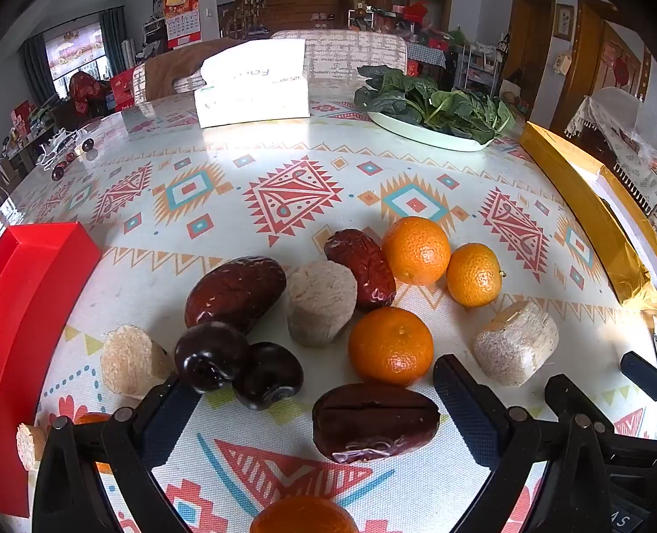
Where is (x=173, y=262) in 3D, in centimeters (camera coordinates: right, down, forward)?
(-9.8, -0.3, 15.0)

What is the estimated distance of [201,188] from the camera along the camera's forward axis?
0.201 m

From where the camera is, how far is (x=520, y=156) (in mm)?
287

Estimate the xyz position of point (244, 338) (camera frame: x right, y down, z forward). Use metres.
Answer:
(-0.030, 0.026, 0.091)

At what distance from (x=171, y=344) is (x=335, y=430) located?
0.095 metres

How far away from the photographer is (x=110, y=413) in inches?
3.44

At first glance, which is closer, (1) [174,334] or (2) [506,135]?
(1) [174,334]

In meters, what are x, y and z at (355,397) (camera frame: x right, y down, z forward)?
(0.009, 0.044, 0.082)

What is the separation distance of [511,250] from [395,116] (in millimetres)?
190

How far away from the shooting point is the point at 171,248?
158mm

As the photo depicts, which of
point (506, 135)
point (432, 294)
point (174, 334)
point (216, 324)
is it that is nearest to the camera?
point (216, 324)

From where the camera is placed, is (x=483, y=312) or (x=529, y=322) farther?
(x=483, y=312)

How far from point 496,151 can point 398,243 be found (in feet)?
0.933

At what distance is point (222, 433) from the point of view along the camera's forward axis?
92mm

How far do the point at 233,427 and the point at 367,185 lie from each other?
18.5 centimetres

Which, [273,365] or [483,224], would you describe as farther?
[483,224]

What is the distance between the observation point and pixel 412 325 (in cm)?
9.8

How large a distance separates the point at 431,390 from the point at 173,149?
0.338 meters

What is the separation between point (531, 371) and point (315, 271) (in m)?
0.106

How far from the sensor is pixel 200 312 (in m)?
0.099

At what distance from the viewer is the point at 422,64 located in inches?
81.17

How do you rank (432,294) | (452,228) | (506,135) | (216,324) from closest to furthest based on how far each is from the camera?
(216,324)
(432,294)
(452,228)
(506,135)

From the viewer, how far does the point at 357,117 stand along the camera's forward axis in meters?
0.303
